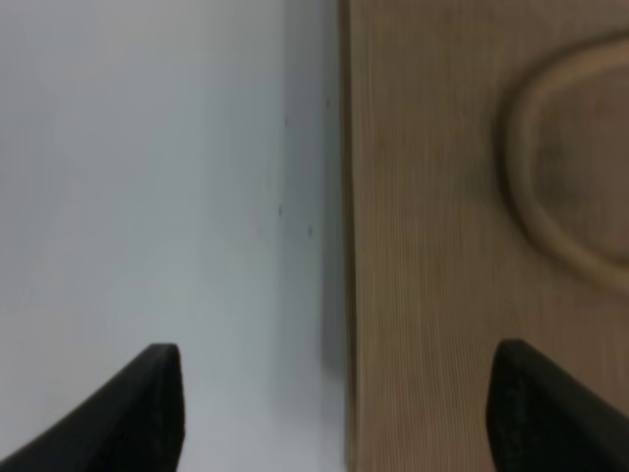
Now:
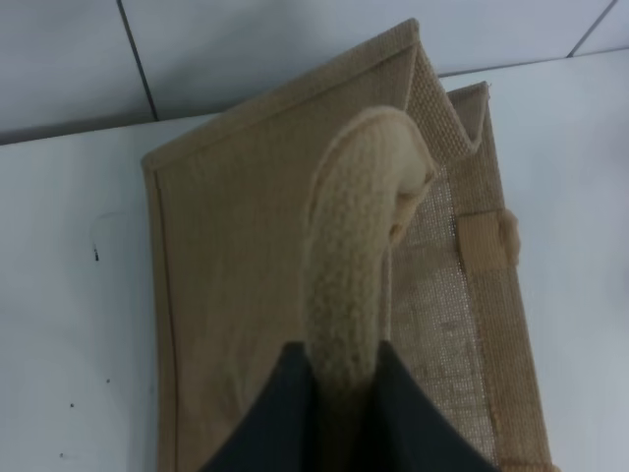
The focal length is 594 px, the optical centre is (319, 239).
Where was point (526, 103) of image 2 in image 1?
out of view
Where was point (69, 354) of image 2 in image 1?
[292, 70]
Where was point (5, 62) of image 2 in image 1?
out of view
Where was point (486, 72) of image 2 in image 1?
out of view
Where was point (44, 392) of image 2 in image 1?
[261, 106]
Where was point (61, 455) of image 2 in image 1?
[270, 177]
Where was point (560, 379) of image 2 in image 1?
out of view
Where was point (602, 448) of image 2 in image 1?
out of view
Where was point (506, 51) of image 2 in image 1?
out of view
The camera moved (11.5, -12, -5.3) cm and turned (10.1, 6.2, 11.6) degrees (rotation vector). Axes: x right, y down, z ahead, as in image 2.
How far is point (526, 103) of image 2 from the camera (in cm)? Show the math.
Match in image 1: out of view, so can't triangulate
Depth ≈ 56.8 cm
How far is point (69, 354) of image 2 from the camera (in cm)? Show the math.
Match in image 1: (292, 70)
Lens distortion: small
With the camera's turn undone = (292, 70) rotated by (-10.1, -6.2, -11.6) degrees = (207, 192)
Disparity in y = 192 − 354 = -162 px
Pixels from centre = 192 − 239 = -47 px
Depth = (focal length × move down − pixels from centre × move ahead) / disparity = (594 × (-12) − (-47) × (-5.3)) / (-162) = (-7128 − 249.1) / (-162) = -7377.1 / (-162) = 45.5 cm
